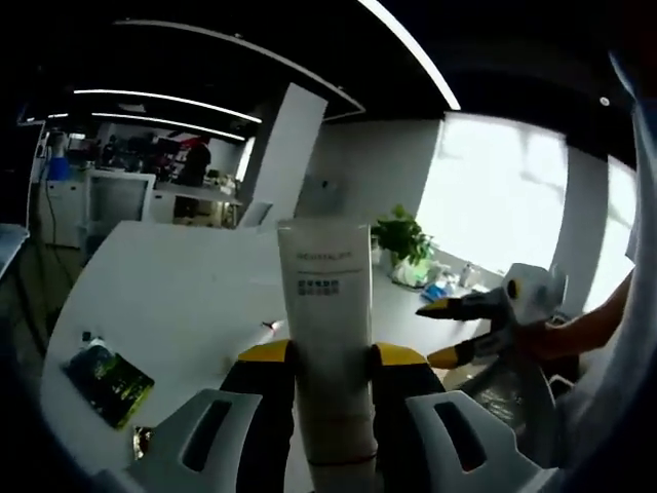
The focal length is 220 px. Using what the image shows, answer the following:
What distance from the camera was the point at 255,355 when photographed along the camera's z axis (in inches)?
3.54

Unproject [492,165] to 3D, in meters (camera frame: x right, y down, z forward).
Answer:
(1.834, -0.922, 1.882)

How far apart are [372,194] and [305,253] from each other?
3.056 meters

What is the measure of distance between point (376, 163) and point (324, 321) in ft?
10.477

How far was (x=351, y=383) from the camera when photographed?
0.301ft

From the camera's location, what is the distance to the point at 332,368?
0.305 ft

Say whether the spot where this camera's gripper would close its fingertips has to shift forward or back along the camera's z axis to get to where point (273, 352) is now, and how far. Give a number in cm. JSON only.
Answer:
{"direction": "back", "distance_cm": 3.0}

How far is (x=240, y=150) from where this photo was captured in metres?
5.303

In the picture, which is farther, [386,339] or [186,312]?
[386,339]

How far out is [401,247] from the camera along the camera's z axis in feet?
3.609

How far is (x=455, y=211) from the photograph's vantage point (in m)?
2.236

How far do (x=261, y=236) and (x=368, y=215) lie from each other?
209.4cm

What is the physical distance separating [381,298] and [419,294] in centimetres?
28.2

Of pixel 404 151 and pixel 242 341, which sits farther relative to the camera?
pixel 404 151

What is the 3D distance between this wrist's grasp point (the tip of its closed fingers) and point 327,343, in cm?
3.1

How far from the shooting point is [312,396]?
9.2cm

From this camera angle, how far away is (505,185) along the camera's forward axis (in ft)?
5.835

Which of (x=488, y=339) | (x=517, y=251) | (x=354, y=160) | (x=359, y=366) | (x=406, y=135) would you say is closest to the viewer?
(x=359, y=366)

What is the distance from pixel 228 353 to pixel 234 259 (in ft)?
1.589

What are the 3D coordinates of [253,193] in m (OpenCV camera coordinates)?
(-1.070, -0.707, 2.742)

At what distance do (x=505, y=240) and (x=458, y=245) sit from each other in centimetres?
58.3

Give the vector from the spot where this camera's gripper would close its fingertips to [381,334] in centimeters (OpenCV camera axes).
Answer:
(13.4, 18.7, 42.0)

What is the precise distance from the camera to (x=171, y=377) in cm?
21.9

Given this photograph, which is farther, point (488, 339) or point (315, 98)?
point (315, 98)

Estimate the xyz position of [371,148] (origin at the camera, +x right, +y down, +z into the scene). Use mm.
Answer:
(584, -1483, 3043)

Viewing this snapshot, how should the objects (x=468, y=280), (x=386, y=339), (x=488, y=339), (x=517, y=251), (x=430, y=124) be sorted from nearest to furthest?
(x=488, y=339) → (x=386, y=339) → (x=468, y=280) → (x=517, y=251) → (x=430, y=124)

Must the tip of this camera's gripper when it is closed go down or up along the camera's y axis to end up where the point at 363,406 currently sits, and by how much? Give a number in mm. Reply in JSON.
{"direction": "down", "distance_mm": 32}
